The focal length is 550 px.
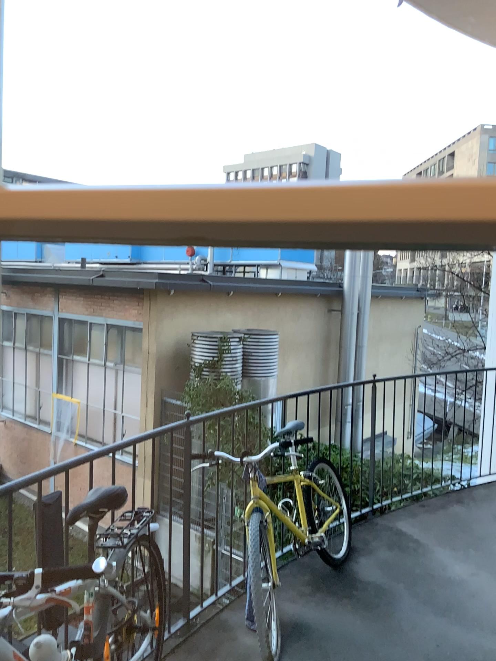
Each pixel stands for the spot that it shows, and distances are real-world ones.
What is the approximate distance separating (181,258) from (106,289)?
0.38 metres

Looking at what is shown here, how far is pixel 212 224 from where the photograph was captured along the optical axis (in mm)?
300

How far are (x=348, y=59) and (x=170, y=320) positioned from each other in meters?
2.30

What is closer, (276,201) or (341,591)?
(276,201)

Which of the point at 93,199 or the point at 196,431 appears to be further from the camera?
the point at 196,431

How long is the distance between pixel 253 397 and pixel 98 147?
112 cm

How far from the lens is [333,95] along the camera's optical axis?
278 cm

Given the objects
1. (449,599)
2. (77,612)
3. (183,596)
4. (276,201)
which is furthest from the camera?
(183,596)

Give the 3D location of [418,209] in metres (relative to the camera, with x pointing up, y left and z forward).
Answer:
(0.05, -0.08, 0.25)

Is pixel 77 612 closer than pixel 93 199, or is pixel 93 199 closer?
pixel 93 199

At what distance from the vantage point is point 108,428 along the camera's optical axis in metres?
1.04

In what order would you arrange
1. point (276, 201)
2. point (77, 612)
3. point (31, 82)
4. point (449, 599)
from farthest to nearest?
point (77, 612), point (31, 82), point (449, 599), point (276, 201)

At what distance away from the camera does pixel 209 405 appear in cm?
157

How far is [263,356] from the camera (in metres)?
1.89

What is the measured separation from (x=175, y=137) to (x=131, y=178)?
0.80 feet

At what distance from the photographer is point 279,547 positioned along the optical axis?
2.46ft

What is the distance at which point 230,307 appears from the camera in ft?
5.20

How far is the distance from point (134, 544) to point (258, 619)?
110cm

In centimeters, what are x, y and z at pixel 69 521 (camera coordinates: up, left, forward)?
(-33, 30, 92)

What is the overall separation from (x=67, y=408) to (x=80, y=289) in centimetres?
20

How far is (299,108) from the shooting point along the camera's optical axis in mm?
2232

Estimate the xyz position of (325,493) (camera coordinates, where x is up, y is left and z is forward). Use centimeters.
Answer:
(-21, -10, 68)

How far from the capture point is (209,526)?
64.6 inches
